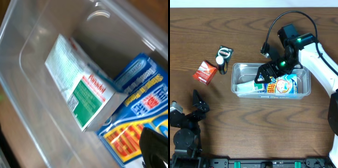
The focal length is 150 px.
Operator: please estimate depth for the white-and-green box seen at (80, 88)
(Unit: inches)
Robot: 5.9
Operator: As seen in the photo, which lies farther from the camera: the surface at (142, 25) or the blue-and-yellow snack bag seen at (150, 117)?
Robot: surface at (142, 25)
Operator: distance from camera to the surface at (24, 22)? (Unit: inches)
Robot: 10.3
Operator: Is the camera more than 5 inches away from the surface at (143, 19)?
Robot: yes
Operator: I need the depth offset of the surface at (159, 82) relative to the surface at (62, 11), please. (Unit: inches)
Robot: -3.1
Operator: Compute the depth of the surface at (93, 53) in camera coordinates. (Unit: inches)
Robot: 8.0
